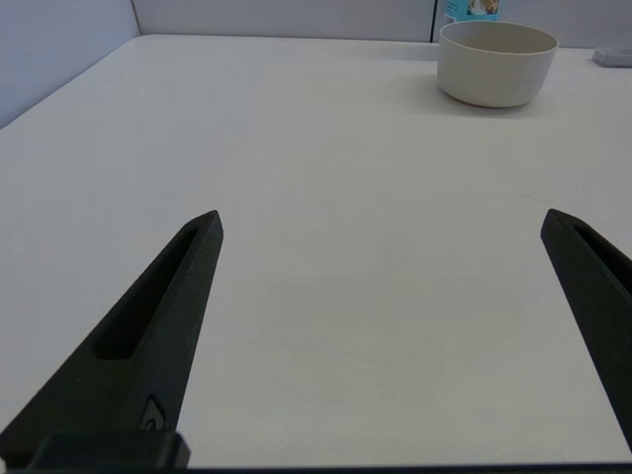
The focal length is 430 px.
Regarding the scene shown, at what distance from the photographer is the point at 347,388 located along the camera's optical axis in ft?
0.622

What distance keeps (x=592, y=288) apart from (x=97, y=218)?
0.292 metres

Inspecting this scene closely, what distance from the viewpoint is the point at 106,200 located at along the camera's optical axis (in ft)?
1.018

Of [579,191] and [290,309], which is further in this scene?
[579,191]

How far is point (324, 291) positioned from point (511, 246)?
0.121 metres

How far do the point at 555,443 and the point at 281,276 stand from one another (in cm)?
15.7

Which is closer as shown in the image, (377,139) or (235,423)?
(235,423)

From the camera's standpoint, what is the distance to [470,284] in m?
0.233

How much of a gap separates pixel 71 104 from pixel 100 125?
2.51 inches

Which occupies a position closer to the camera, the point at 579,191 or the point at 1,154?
the point at 579,191

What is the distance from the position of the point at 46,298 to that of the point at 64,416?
0.676 ft

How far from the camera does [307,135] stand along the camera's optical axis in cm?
37.5

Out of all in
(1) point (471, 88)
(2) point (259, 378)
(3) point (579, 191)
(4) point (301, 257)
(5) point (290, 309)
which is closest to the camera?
(2) point (259, 378)

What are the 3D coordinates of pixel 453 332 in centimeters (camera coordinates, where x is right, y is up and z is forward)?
(7.0, -4.8, 20.9)

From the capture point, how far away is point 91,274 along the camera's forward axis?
0.834ft

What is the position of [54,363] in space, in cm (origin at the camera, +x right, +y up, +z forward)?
(-12.2, -6.0, 20.9)

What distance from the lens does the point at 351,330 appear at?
0.213 metres

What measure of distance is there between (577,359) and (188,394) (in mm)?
182

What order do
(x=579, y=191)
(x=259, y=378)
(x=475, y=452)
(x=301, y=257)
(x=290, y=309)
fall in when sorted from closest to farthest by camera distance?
(x=475, y=452) → (x=259, y=378) → (x=290, y=309) → (x=301, y=257) → (x=579, y=191)

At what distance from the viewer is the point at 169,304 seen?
0.285ft

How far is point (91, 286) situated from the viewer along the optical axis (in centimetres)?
24.7

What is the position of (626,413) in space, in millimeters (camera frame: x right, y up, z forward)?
(62, -35, 78)

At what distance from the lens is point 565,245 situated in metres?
0.105
